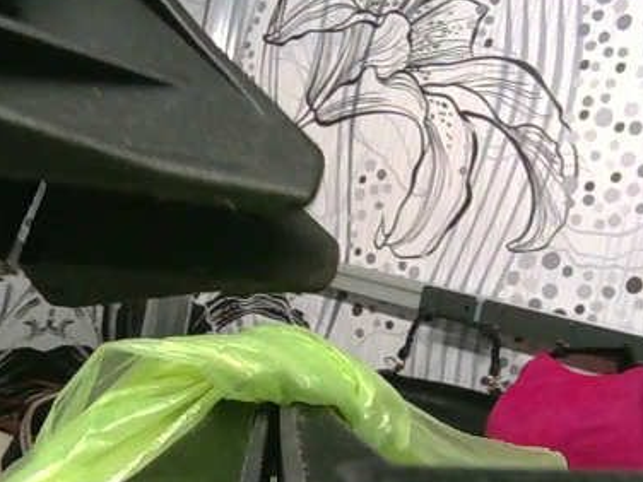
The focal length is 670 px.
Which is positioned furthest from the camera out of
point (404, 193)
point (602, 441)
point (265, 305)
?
point (265, 305)

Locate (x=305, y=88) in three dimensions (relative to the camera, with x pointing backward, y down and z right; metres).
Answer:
(-0.882, -0.198, -0.023)

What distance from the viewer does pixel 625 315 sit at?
0.666 meters

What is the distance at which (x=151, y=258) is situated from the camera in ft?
0.472

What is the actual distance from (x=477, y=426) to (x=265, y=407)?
58.8 cm

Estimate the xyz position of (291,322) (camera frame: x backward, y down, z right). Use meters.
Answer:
(-0.864, 0.107, -0.040)

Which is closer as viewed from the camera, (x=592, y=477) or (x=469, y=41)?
(x=592, y=477)

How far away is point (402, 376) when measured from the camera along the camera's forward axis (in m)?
0.739

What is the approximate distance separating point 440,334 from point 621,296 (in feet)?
0.600

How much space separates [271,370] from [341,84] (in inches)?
30.08

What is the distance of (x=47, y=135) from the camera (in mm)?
103

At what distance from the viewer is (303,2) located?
0.894 meters

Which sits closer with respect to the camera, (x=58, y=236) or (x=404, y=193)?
(x=58, y=236)

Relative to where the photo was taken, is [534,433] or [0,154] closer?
[0,154]

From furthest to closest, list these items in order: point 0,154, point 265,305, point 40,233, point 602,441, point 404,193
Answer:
point 265,305, point 404,193, point 602,441, point 40,233, point 0,154

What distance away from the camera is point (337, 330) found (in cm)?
82.4

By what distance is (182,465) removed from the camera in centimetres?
8.4

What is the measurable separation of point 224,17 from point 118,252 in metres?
0.850

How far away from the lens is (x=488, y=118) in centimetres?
75.4

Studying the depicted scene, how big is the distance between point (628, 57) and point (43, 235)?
2.216ft

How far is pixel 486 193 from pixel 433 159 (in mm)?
76

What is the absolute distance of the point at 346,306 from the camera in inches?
32.31

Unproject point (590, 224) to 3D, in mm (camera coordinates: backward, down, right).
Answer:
(-691, -15, 270)
